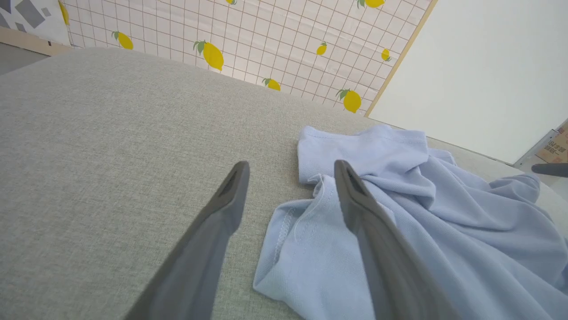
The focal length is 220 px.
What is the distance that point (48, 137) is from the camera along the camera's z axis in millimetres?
177

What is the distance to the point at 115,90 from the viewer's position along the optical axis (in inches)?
9.87

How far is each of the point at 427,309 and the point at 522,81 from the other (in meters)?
1.509

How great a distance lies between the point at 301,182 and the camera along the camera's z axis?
206 mm

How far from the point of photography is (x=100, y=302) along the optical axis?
0.112 metres

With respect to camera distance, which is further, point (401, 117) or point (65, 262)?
point (401, 117)

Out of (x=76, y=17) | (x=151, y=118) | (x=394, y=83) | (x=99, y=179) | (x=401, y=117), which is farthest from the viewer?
(x=401, y=117)

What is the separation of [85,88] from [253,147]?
20.6 centimetres

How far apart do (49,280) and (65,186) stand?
0.219 ft

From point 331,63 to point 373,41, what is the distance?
0.537ft

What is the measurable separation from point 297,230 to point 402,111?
46.19 inches

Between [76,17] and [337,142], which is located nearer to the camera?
[337,142]

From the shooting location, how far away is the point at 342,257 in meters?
0.165

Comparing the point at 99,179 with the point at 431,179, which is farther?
the point at 431,179

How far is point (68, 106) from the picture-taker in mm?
211

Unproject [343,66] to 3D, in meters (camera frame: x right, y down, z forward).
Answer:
(0.231, -0.330, 0.839)

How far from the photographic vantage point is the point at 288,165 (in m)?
0.227

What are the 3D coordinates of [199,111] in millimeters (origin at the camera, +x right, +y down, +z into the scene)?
(-99, -48, 258)

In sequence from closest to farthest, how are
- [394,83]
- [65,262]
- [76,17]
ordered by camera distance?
[65,262]
[76,17]
[394,83]

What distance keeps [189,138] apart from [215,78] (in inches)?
7.07

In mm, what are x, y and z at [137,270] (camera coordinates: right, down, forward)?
(-88, 72, 127)

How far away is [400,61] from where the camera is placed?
81.7 cm

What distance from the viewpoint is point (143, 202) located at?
15.7cm
